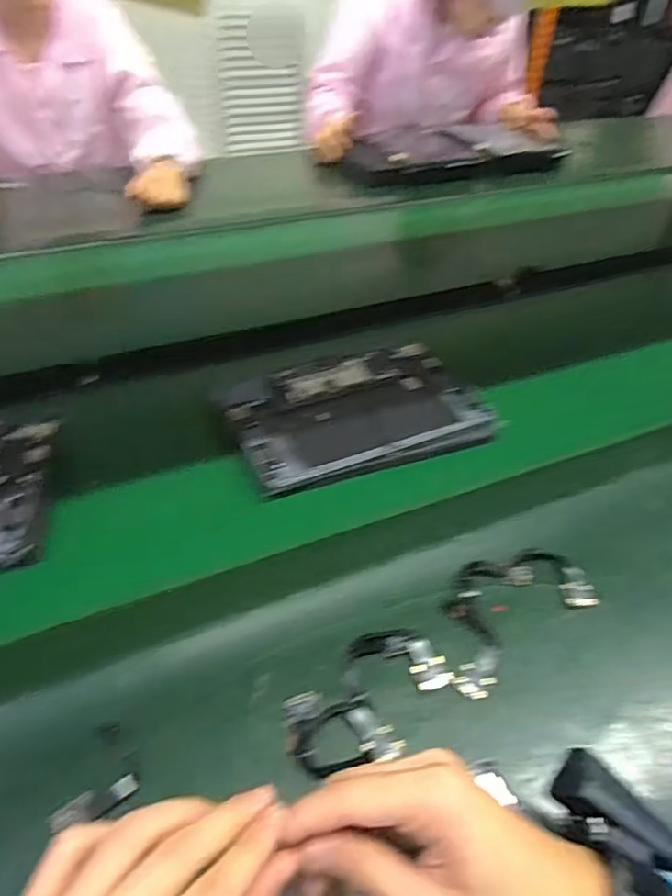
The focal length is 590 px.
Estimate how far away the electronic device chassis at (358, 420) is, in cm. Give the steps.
Edges: (239, 452), (474, 391)
Real span: about 25.7 cm
Apparent span = sqrt((474 - 239)^2 + (452 - 391)^2) = 243 px
Depth = focal length * real span / apparent span = 590 * 25.7 / 243 = 62.4 cm
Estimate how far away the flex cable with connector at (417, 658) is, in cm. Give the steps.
Edges: (343, 679), (453, 674)
Real span: about 8.1 cm
Apparent span = sqrt((453 - 343)^2 + (679 - 674)^2) = 110 px
Depth = focal length * real span / apparent span = 590 * 8.1 / 110 = 43.4 cm
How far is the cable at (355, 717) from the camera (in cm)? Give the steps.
Edges: (288, 743), (405, 743)
Real span: about 7.8 cm
Apparent span = 405 - 288 = 117 px
Depth = focal length * real span / apparent span = 590 * 7.8 / 117 = 39.3 cm
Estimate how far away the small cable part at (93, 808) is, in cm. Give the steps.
Edges: (48, 824), (139, 785)
Real span: about 5.8 cm
Apparent span = sqrt((139 - 48)^2 + (824 - 785)^2) = 99 px
Depth = focal length * real span / apparent span = 590 * 5.8 / 99 = 34.6 cm
